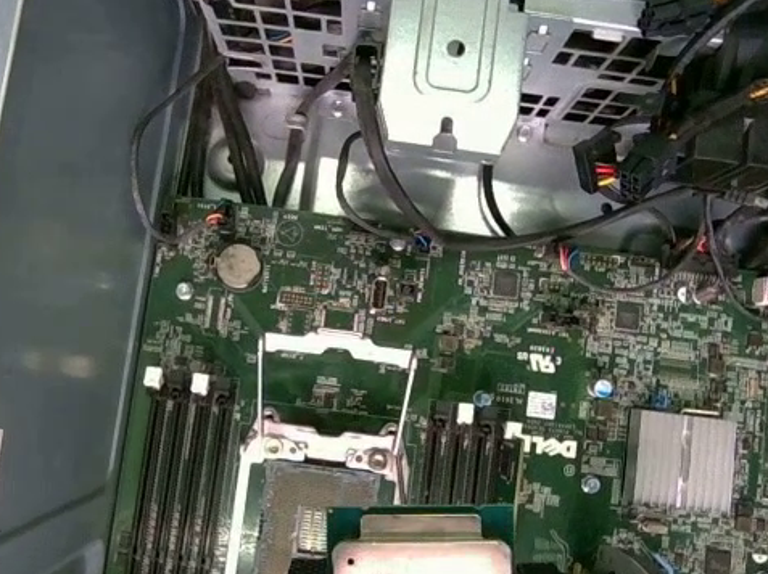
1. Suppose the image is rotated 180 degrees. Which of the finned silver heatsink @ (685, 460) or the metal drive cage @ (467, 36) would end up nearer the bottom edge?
The metal drive cage.
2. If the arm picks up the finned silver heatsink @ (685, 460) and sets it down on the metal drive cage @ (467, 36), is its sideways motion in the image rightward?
No.
